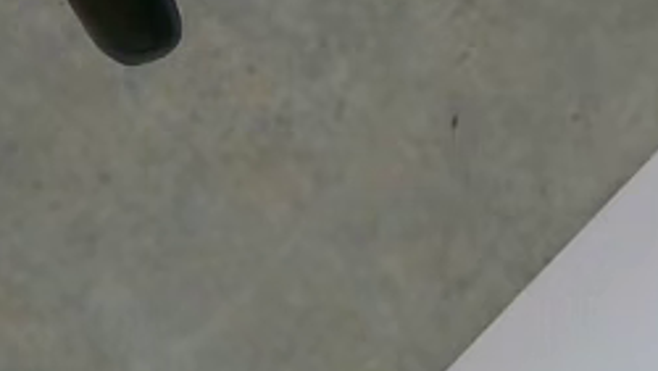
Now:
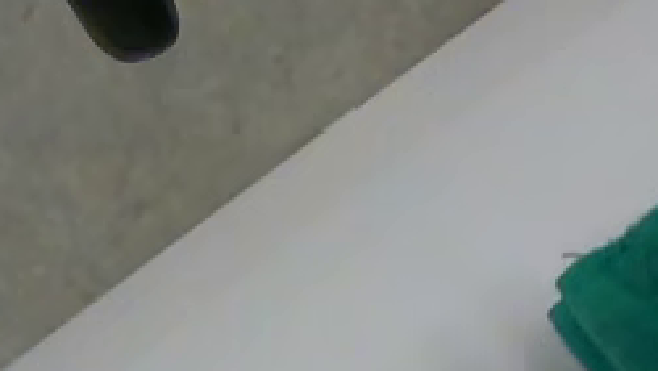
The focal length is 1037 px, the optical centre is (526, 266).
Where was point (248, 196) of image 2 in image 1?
[568, 254]
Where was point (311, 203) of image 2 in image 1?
out of view
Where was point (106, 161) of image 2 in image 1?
[425, 244]
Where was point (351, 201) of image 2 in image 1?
out of view
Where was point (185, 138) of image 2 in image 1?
[496, 208]
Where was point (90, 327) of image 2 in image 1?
out of view
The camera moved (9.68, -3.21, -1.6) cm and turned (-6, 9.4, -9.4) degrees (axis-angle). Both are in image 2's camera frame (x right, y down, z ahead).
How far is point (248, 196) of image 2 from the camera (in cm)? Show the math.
In image 1: (568, 254)
Lens distortion: small
Without the rotation = (568, 254) rotated by (6, -9.4, 9.4) degrees = (408, 138)
Parallax in x = 408 - 248 = 160 px
Pixels from centre = 408 - 526 = -118 px
Depth = (focal length × move right - pixels from centre × move ahead) / parallax = (1037 × 9.68 - (-118) × (-1.6)) / 160 = (10038.16 - 188.8) / 160 = 9849.36 / 160 = 61.6 cm
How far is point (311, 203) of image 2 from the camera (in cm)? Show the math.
In image 1: out of view, so can't triangulate
Depth ≈ 52.0 cm
